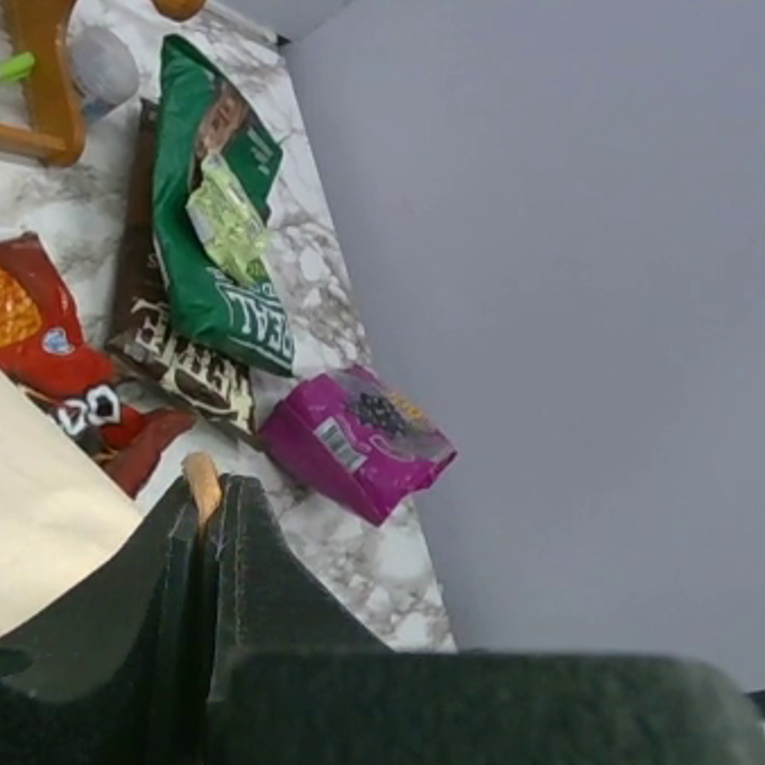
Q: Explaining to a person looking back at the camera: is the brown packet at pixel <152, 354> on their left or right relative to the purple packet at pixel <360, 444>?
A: right
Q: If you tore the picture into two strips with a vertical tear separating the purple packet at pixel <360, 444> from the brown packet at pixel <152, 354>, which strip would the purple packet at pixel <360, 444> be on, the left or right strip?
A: right
